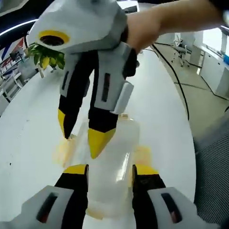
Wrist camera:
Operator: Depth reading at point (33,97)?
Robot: 44.5 cm
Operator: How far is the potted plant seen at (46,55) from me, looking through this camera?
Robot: 35.1 cm
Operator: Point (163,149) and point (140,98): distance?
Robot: 17.8 cm
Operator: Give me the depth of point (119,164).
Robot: 19.7 cm
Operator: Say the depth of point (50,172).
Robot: 18.9 cm
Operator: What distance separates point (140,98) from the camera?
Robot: 31.8 cm
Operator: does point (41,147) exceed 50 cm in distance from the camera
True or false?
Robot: False
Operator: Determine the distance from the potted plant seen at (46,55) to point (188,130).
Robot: 64.9 cm
